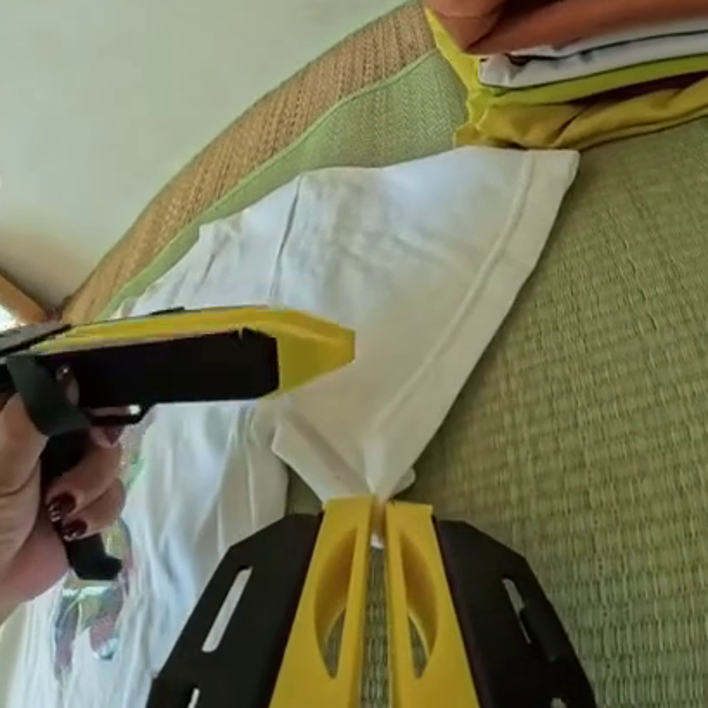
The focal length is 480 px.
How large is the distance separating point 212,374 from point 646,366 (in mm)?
143

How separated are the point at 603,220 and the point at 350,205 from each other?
0.566 feet

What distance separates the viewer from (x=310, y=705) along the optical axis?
2.25 inches

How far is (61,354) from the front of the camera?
0.14 m

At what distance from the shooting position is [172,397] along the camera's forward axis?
15.5 cm

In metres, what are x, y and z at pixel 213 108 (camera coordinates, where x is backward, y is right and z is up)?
(-0.703, -0.207, 0.384)

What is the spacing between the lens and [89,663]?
27.0 centimetres

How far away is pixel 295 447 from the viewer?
209 mm

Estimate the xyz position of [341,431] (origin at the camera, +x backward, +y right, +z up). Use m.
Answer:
(-0.208, -0.005, -0.033)

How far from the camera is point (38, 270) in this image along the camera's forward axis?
909 millimetres

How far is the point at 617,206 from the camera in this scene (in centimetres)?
19.6

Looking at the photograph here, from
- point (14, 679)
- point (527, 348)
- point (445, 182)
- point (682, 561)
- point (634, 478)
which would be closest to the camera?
point (682, 561)

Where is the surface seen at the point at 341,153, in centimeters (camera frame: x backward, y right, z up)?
(-40.1, -1.0, 16.8)

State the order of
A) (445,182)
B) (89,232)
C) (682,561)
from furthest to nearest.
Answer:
(89,232)
(445,182)
(682,561)

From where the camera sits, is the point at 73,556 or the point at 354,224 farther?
the point at 354,224

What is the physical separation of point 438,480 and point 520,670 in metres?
0.12

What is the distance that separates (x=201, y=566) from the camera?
0.776 ft

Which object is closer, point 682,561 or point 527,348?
point 682,561

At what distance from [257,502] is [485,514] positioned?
0.11 metres

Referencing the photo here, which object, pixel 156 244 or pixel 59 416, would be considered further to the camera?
pixel 156 244

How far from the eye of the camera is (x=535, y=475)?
152 mm

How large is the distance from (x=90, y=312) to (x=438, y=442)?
0.75 m

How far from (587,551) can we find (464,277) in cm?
13.5
